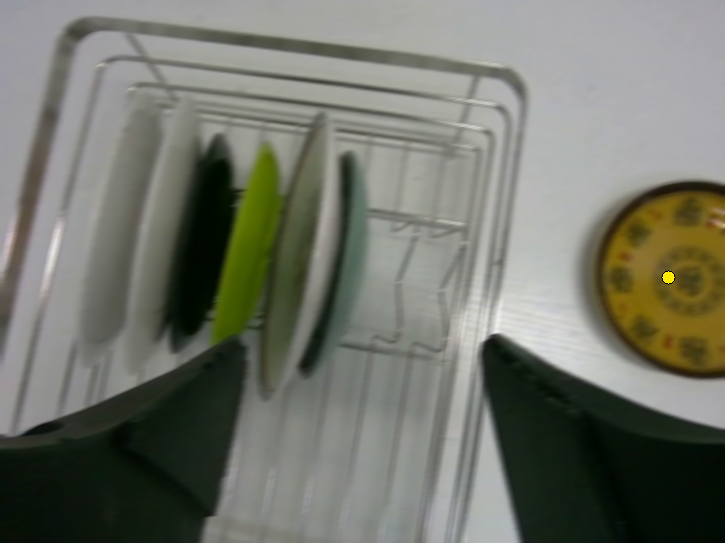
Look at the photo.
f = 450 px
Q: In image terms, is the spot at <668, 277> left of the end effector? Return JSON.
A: {"result": false}
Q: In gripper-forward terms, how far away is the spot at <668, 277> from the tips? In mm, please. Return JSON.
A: {"result_mm": 143}
